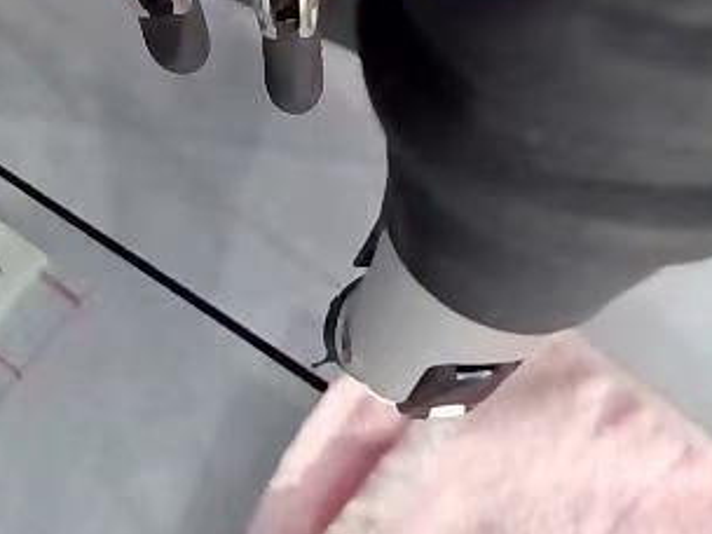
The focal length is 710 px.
Depth to the spot at (455, 443), please. -> Roughly 33.2 cm
how far apart the spot at (567, 132) and the spot at (455, 443) -> Roughly 27.1 cm
Compute the depth of the spot at (694, 240) in camera coordinates. -> Roughly 9.4 cm
